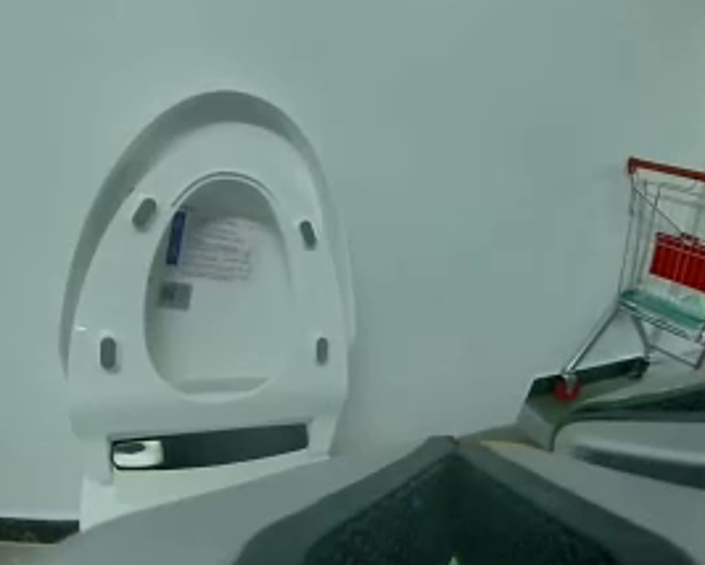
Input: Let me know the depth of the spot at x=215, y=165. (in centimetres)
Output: About 61.4 cm.
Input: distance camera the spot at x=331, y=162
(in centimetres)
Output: The camera is 73.3 cm from the spot at x=331, y=162.
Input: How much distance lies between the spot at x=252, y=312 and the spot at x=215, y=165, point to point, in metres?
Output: ~0.243 m
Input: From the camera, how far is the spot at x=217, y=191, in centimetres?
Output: The depth is 62.2 cm.
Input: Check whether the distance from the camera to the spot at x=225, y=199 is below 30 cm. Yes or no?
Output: No
